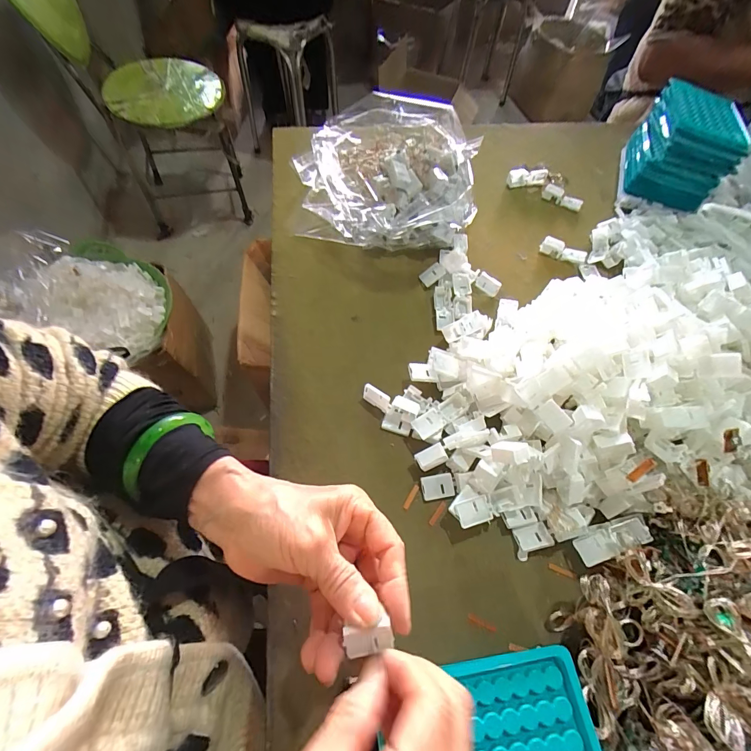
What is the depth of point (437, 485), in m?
0.307
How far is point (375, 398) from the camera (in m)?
0.337
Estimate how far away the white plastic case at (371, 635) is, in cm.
20.4
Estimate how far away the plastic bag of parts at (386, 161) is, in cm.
44.2
